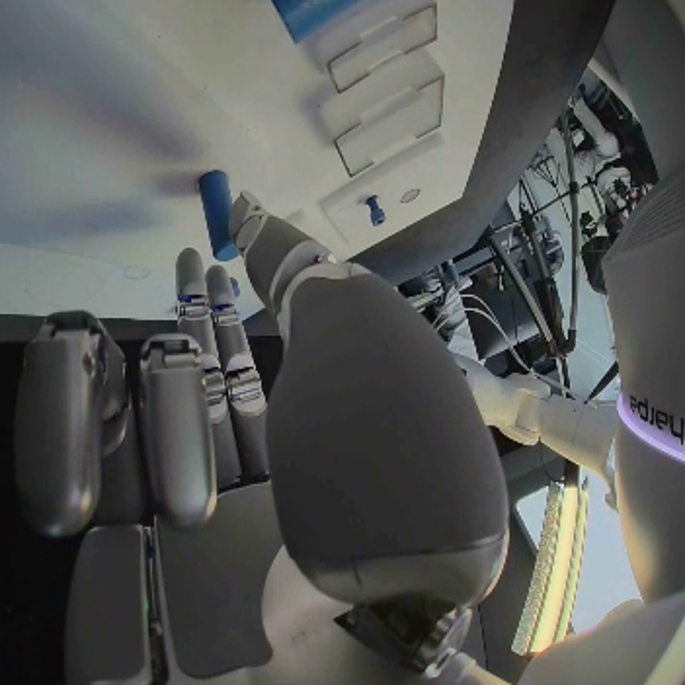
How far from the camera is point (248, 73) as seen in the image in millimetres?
85

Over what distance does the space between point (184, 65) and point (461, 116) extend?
0.644 feet

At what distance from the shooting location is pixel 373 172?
0.640 ft

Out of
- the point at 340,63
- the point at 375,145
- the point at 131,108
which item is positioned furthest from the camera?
the point at 375,145

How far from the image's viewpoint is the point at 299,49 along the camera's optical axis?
8.6 cm

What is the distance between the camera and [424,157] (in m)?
0.196

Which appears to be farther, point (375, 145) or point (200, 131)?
point (375, 145)

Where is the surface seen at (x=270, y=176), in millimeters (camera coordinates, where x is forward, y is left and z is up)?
(153, 44, 87)

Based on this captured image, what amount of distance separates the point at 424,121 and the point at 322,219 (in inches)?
4.69

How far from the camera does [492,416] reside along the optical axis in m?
0.469

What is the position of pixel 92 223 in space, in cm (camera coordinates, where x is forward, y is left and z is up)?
(9.9, 14.1, 5.5)

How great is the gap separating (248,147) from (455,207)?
34.6 cm

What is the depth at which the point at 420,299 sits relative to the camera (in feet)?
5.584

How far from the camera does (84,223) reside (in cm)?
9.4

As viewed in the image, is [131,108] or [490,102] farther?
[490,102]

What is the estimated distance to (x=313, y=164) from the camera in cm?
16.2

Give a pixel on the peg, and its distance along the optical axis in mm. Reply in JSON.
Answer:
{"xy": [217, 198], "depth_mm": 114}

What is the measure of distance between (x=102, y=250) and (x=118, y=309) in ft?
0.360
